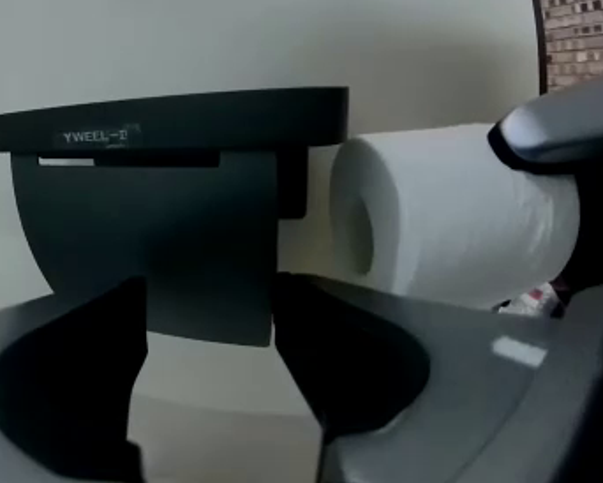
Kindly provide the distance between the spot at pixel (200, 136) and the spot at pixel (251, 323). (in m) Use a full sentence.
The Euclidean distance from the spot at pixel (200, 136) to the spot at pixel (251, 323) measures 0.083 meters.

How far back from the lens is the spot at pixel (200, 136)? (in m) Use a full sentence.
The z-distance from the camera to the spot at pixel (200, 136) is 0.076 meters.

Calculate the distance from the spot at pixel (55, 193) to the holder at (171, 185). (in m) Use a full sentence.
Going straight from the spot at pixel (55, 193) to the holder at (171, 185) covers 0.060 meters.

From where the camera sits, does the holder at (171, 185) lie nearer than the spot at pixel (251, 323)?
yep

